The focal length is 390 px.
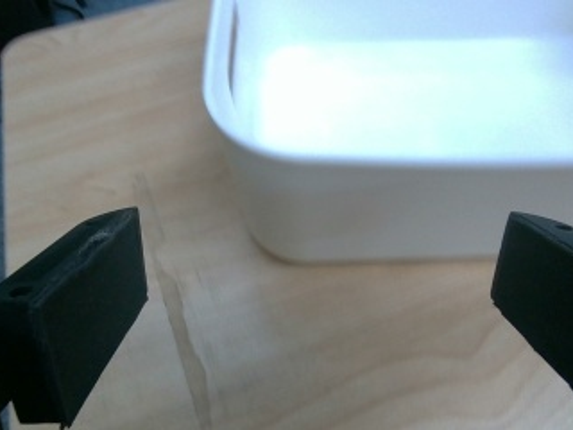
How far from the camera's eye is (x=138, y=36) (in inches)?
12.43

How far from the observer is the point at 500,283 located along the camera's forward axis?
0.090m

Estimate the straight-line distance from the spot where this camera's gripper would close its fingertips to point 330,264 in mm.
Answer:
93

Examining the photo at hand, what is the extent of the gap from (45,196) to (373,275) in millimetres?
198

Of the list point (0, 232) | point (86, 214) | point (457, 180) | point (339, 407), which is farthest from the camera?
point (0, 232)

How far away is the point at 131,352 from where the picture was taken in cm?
18.2

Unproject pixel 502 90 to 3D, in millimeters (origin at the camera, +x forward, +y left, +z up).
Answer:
(267, -149, 86)

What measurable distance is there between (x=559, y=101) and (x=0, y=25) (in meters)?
1.542

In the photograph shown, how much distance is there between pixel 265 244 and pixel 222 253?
27 mm

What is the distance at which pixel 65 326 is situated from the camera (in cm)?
6.3

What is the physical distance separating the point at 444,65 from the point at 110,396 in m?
0.295

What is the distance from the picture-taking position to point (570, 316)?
73mm

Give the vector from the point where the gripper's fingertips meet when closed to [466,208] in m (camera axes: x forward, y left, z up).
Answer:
(0.041, -0.062, 0.009)

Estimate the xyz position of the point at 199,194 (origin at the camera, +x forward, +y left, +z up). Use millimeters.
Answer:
(228, 51, 12)

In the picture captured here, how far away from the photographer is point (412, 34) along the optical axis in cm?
29.5

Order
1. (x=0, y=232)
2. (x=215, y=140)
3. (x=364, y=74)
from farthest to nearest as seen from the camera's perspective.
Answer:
(x=0, y=232), (x=364, y=74), (x=215, y=140)

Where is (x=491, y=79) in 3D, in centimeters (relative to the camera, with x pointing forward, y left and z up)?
(27.4, -14.5, 9.6)

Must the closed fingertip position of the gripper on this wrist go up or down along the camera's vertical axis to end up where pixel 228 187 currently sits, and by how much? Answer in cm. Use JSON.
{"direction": "up", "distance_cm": 2.3}

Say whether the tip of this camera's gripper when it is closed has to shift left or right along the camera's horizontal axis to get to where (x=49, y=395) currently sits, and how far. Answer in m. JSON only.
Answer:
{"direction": "left", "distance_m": 0.047}

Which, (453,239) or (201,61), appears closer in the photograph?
(453,239)

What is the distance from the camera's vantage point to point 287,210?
15.5cm

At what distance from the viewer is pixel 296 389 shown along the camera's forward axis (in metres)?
0.172

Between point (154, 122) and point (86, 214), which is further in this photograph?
point (154, 122)

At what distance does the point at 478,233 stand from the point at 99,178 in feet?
0.703

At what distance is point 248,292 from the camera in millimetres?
196

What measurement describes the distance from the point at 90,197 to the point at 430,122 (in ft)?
0.717

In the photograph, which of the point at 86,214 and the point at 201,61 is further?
the point at 201,61
